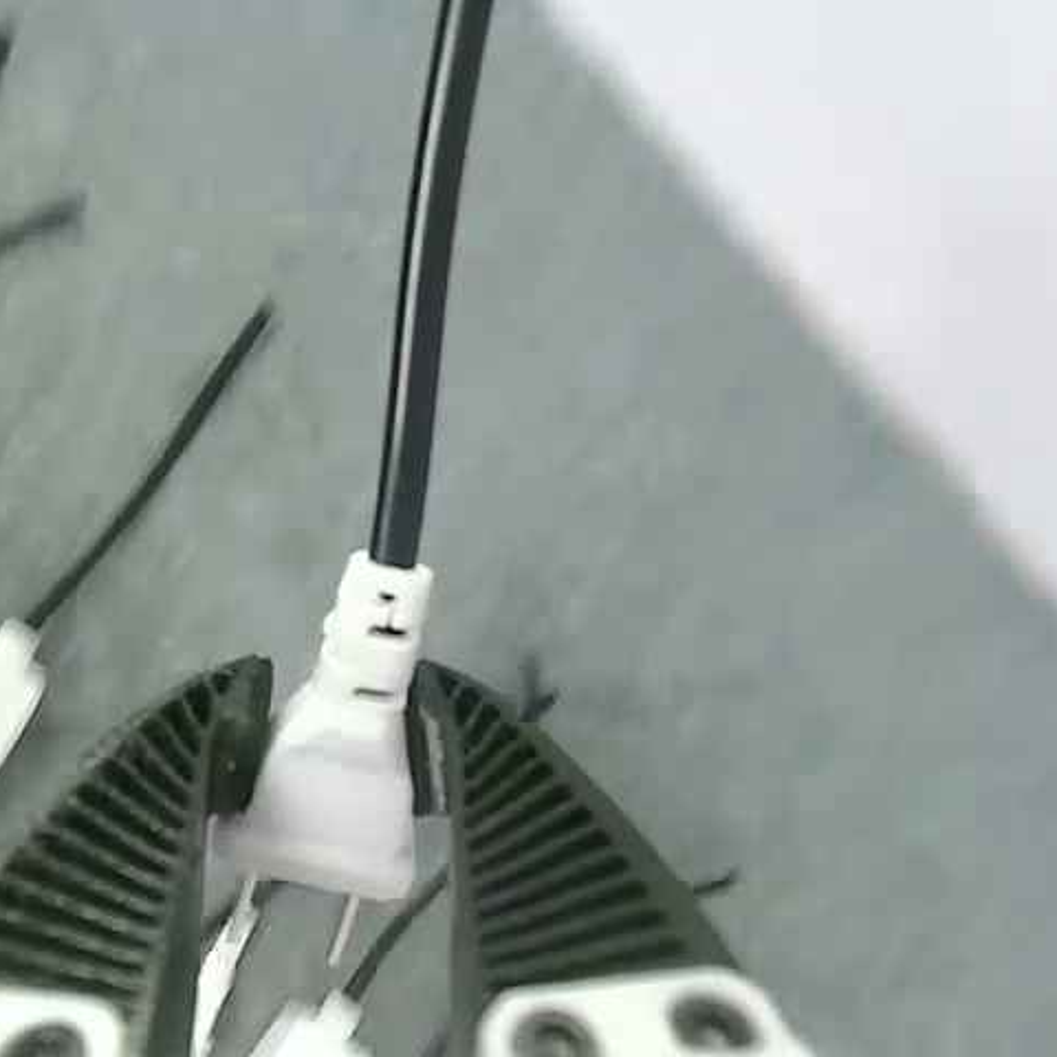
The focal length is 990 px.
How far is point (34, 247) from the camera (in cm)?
31.7
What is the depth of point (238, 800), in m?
0.112
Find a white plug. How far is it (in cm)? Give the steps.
Location: (324, 824)
Edge pixels: (307, 883), (376, 565)
Size in the image = √((376 - 307)² + (883 - 565)²) = 325 px
Real size ≈ 3.8 cm
Distance from the camera = focal length · real size / size in the image = 990 · 3.8 / 325 = 11.6 cm
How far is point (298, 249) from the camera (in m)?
0.351
